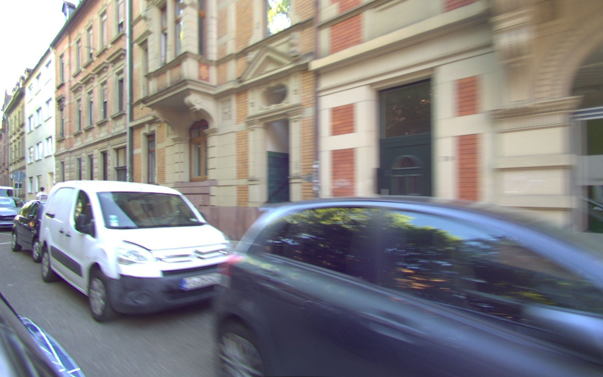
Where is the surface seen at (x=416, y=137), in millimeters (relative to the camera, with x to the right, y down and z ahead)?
(2223, -896, 5811)

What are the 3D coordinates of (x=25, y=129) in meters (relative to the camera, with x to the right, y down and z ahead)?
(-26.70, -5.52, 30.80)

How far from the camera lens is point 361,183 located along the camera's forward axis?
20.9ft

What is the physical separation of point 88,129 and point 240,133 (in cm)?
1364

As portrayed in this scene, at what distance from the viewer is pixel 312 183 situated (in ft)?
23.8

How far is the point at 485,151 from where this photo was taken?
4915mm

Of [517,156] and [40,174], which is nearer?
[517,156]

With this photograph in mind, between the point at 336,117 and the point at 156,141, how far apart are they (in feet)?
28.1

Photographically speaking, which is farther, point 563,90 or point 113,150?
point 113,150

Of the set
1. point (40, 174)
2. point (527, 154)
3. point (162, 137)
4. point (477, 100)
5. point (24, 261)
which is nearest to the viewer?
point (527, 154)

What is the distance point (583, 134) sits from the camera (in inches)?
170

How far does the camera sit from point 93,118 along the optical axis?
60.8 feet

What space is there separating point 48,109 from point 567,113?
104ft

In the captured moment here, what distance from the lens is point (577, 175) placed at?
4282 mm

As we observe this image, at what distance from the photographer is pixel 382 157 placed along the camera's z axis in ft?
20.9

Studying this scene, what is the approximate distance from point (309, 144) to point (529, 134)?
4.17 meters

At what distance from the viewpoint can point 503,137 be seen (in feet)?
15.6

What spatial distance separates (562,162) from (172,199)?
227 inches

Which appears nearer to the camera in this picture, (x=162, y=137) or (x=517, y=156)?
(x=517, y=156)

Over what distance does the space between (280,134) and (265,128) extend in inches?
30.3

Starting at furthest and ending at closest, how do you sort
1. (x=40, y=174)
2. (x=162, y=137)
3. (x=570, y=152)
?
(x=40, y=174) > (x=162, y=137) > (x=570, y=152)

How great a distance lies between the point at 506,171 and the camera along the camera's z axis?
4688mm

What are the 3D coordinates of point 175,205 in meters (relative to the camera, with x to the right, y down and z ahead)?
(-2.02, 0.29, 5.23)
